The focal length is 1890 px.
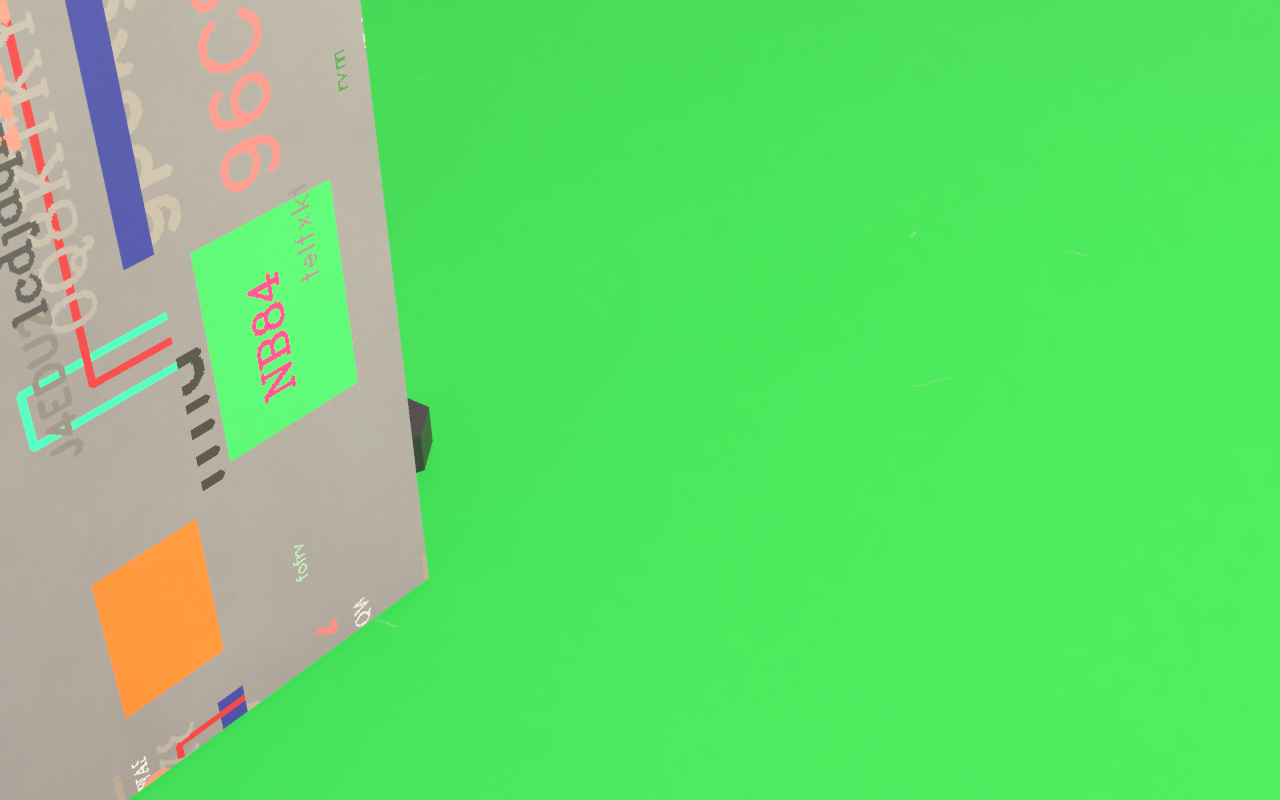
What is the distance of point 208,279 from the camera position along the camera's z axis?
32.3 cm

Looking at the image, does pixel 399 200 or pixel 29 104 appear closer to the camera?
pixel 29 104

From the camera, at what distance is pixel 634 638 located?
0.39 m

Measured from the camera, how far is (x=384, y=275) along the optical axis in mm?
357

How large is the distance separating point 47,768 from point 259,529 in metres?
0.06

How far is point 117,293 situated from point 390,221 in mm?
221

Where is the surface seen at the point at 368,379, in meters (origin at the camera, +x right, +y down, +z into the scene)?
(-0.052, -0.004, 0.365)

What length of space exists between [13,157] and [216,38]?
4.0 cm

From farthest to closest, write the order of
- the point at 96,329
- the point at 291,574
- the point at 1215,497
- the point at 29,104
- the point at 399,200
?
1. the point at 399,200
2. the point at 1215,497
3. the point at 291,574
4. the point at 96,329
5. the point at 29,104

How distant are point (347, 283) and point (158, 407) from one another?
0.146ft

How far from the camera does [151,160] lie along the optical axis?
30.4 centimetres

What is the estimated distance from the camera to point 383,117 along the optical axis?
0.58 meters

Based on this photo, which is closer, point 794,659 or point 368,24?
point 794,659

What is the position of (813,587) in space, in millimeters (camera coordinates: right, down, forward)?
(37, 40, 400)

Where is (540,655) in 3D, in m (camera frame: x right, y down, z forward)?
(-0.020, 0.052, 0.386)

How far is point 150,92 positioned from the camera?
298 millimetres

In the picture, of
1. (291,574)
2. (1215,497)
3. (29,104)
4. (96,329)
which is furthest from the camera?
(1215,497)

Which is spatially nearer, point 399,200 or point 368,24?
point 399,200

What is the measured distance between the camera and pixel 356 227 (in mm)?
347

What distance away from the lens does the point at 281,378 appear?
0.35 metres

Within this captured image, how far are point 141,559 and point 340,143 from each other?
8.2 centimetres

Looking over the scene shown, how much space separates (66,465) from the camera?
0.31 m

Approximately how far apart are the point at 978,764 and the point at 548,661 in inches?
3.46
